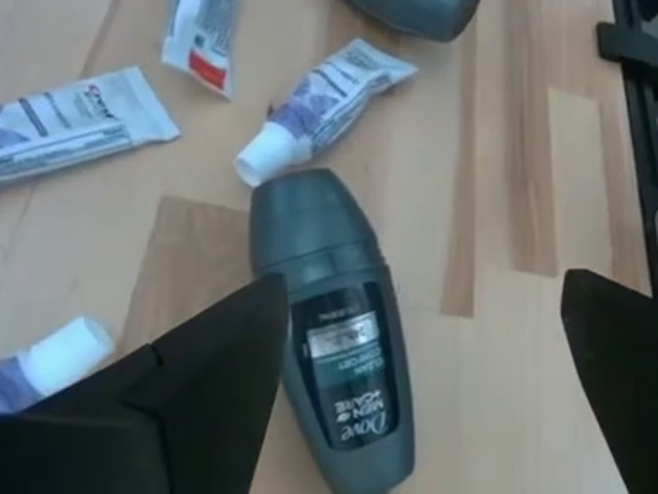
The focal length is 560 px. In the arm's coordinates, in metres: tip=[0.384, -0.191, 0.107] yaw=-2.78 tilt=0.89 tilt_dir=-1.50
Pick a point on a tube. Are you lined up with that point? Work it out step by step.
Tube: pixel (63, 127)
Spot straight below the gripper: (329, 362)
Offset right in the image ≈ -0.098 m
Offset up in the image ≈ 0.081 m
Image right, in the arm's axes = (cos(yaw), sin(yaw)) = (cos(-2.78), sin(-2.78)) = (-0.935, -0.354)
Image up, in the arm's axes = (-sin(yaw), cos(yaw)) = (0.354, -0.935)
Move = offset right · image right + offset up · image up = -0.098 · (-0.935, -0.354) + 0.081 · (0.354, -0.935) = (0.120, -0.041) m
Goal = tip + move = (0.384, -0.191) + (0.120, -0.041) = (0.504, -0.232) m
Distance to move = √(0.120² + (-0.041)²) = 0.127 m
Lined up (within 0.02 m)? 0.127 ≥ 0.02, so no
